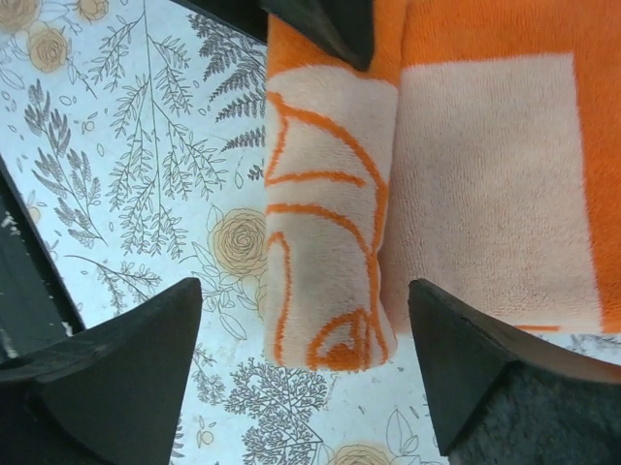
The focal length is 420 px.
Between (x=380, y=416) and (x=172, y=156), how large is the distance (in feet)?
0.62

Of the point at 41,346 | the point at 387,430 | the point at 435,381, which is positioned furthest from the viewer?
the point at 41,346

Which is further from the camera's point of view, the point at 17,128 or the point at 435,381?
the point at 17,128

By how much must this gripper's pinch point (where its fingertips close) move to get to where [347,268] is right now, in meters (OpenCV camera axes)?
(0.018, -0.004, 0.026)

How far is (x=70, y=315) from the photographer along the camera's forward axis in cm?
25.7

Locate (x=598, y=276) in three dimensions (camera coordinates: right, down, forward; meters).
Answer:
(0.133, 0.020, 0.193)

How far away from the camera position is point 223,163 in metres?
0.24

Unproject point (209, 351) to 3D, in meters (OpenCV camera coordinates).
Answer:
(-0.059, 0.069, 0.244)

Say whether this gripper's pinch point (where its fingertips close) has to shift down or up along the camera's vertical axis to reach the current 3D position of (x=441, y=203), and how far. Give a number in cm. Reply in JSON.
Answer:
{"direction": "up", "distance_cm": 3.3}

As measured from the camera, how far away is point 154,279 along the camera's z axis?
249 mm

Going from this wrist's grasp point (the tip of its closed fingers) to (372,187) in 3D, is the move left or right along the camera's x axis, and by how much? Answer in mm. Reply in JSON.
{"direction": "right", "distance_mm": 29}

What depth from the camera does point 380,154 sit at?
7.35 inches

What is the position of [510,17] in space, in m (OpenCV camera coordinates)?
(0.096, -0.103, 0.202)

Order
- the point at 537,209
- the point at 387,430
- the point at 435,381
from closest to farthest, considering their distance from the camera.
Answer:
the point at 435,381 → the point at 537,209 → the point at 387,430

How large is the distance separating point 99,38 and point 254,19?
113 millimetres

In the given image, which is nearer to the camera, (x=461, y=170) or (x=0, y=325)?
(x=461, y=170)

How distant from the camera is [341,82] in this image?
0.595 ft

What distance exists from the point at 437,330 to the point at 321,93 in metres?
0.11

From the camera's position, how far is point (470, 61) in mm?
203

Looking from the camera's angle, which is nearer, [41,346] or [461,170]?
[461,170]

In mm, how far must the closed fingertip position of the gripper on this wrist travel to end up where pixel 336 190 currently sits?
47

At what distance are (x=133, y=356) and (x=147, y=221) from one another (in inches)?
6.75

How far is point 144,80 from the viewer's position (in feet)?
0.82

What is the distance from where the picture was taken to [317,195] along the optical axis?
17.7 cm

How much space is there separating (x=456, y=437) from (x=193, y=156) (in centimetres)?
20.1

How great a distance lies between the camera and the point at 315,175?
0.18 m

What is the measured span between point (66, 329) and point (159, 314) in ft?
0.62
